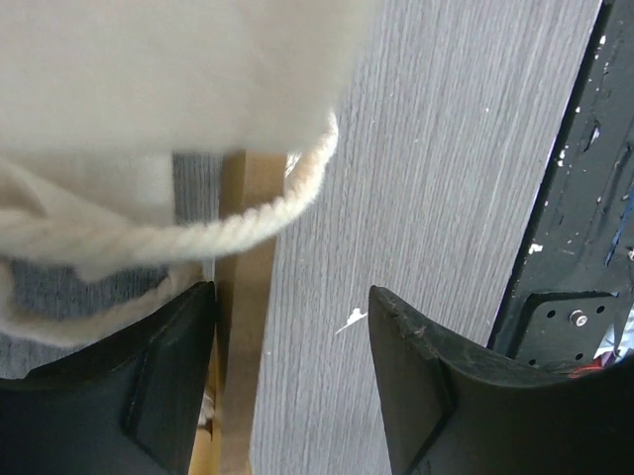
As seen in the photo, which lies farther from the camera: the point at [124, 60] or the point at [516, 203]?
Answer:
the point at [516, 203]
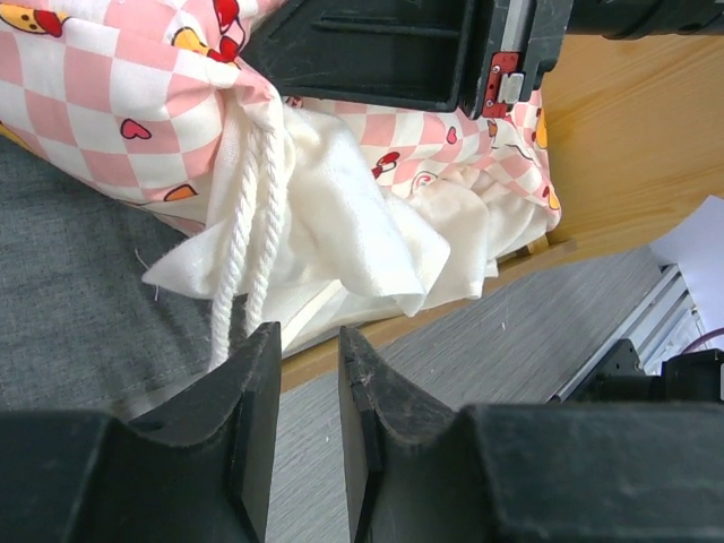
As seen in the photo, which lies farther from the camera: the point at [134, 173] or the point at [316, 431]?
Answer:
the point at [316, 431]
